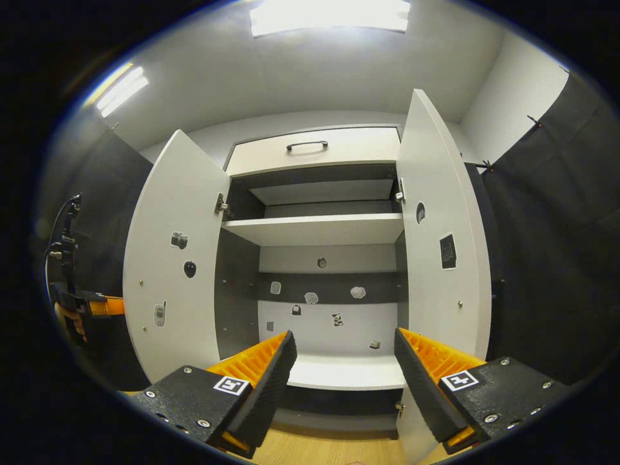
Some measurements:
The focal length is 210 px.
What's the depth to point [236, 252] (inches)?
24.9 in
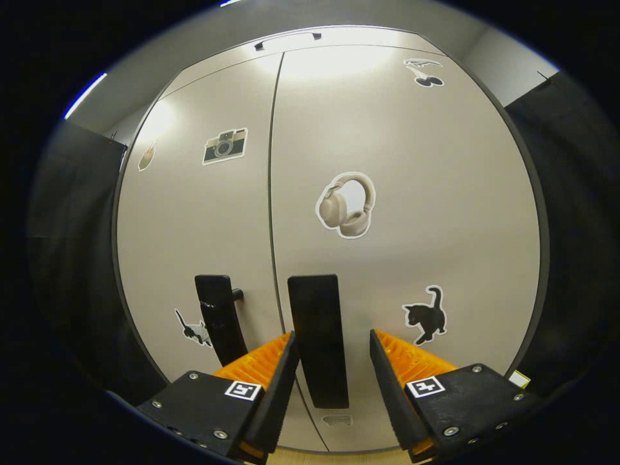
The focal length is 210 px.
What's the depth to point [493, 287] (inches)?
4.8 in
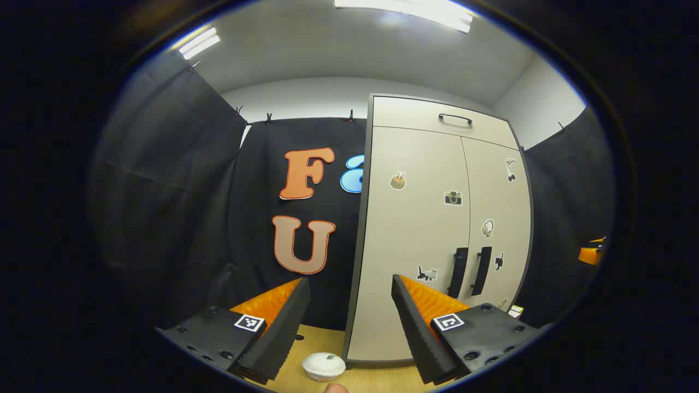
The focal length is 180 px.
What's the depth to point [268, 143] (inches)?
36.5 in
